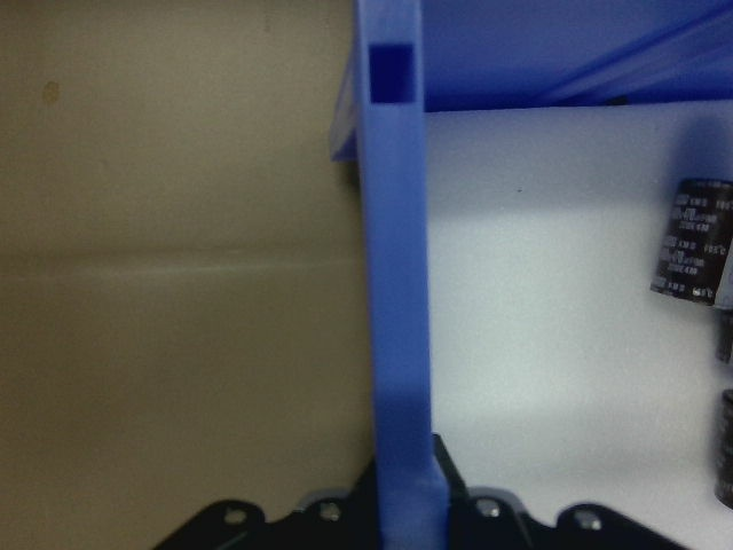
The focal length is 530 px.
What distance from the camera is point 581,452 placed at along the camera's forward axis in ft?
0.836

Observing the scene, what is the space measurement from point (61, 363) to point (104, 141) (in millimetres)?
104

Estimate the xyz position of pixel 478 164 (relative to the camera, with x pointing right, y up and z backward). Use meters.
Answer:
(0.048, 0.049, -0.239)

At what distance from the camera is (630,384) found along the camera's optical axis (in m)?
0.254

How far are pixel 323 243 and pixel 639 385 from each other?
0.166 meters

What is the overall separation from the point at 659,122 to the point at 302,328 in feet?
0.625

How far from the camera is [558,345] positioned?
24.9 cm

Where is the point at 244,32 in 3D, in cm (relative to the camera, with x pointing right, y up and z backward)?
(-5.7, 10.8, -23.7)

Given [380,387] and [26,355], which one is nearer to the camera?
[380,387]

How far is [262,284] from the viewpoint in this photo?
0.248 metres

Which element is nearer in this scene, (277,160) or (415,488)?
(415,488)

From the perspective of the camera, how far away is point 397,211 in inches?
4.03

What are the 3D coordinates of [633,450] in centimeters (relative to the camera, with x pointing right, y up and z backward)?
(12.8, -8.6, -25.7)

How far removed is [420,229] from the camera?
10.3cm

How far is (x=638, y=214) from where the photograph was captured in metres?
0.246

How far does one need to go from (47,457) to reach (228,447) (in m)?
0.084

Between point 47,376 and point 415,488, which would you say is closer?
point 415,488

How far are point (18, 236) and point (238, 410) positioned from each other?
127 millimetres

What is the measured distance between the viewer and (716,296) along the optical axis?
0.727 feet

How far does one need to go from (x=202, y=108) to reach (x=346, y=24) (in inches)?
2.96

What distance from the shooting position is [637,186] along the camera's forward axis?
245mm
